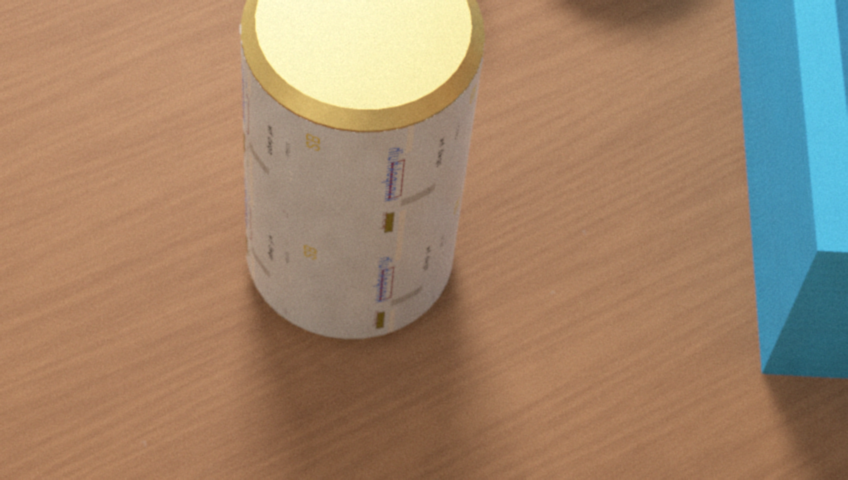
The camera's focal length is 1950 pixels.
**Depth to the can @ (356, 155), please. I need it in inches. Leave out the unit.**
20.4

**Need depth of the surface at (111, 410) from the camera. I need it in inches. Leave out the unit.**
23.3

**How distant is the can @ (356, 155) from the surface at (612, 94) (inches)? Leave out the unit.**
6.8

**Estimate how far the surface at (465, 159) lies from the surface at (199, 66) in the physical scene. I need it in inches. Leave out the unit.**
5.5

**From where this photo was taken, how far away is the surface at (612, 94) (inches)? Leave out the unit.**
26.3

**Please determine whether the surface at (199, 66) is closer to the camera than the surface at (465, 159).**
no

